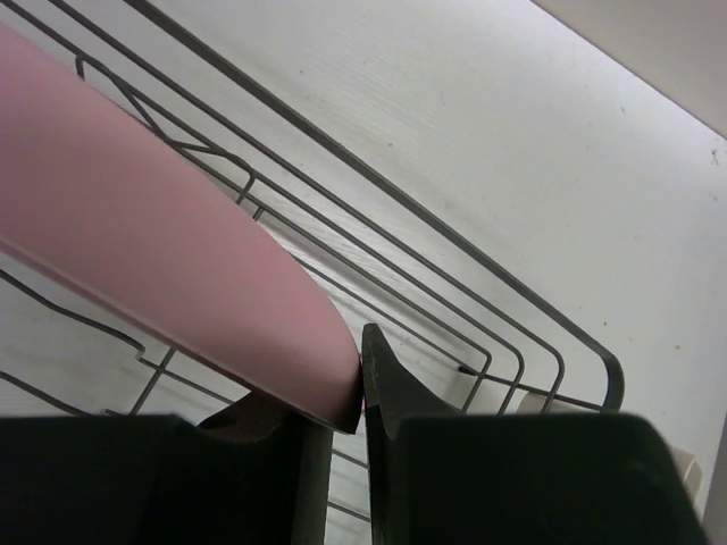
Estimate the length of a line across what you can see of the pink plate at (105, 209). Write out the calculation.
Actual size: about 2.4 cm
Opposite edges: (113, 311), (209, 183)
Size in the image = sqrt((209 - 113)^2 + (311 - 183)^2) = 160 px
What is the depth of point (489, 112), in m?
0.34
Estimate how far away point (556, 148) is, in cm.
36.9
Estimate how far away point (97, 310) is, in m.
0.25
